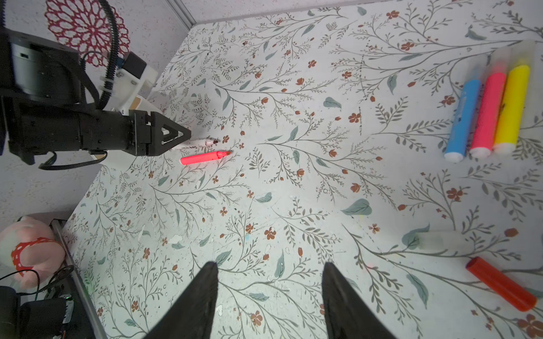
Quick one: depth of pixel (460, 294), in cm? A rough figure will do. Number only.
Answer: 18
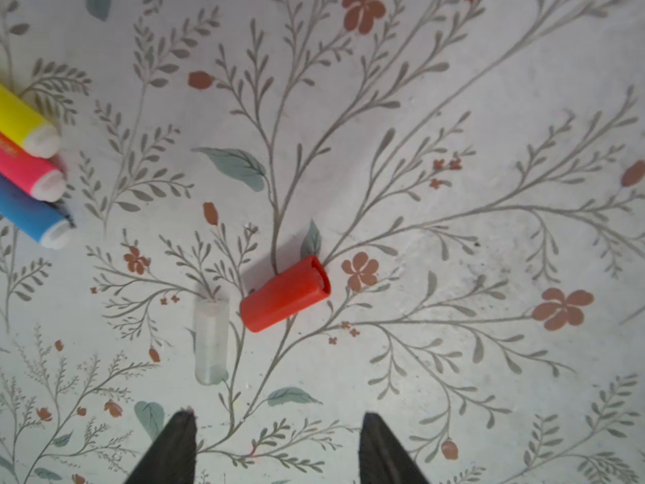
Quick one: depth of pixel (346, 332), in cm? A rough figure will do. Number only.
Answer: 16
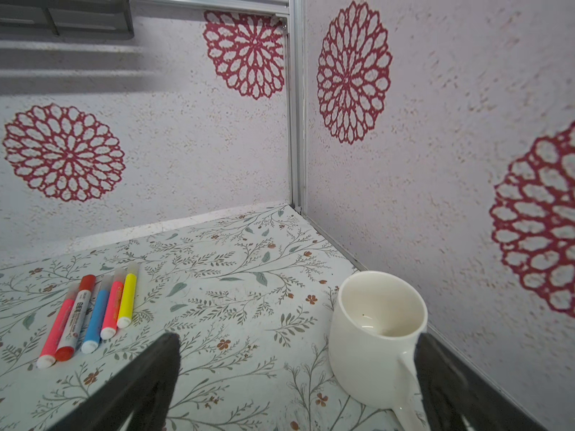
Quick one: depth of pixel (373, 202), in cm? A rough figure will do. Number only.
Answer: 43
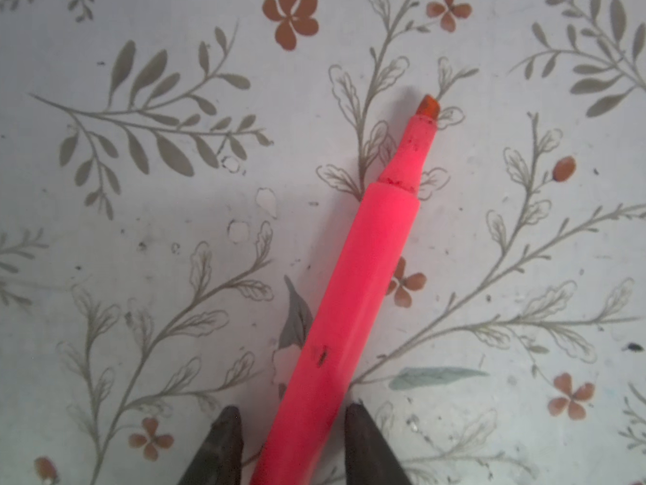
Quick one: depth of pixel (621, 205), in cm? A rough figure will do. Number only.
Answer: 10
